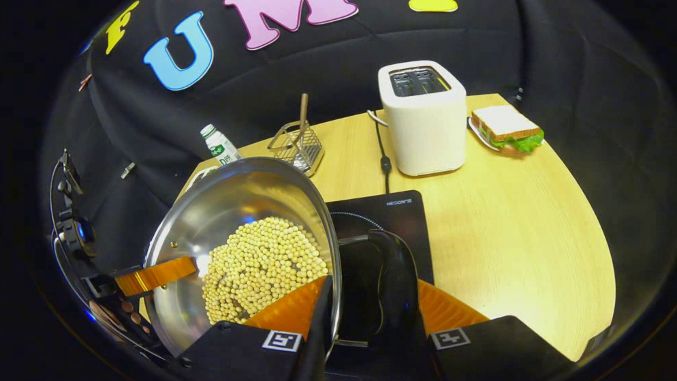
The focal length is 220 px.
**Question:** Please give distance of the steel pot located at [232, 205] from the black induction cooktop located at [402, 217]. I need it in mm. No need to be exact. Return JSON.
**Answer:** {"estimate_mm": 221}

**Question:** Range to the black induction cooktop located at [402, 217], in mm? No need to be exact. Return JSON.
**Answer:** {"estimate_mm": 277}

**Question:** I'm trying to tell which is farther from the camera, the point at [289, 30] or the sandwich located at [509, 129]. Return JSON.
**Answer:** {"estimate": "point at [289, 30]"}

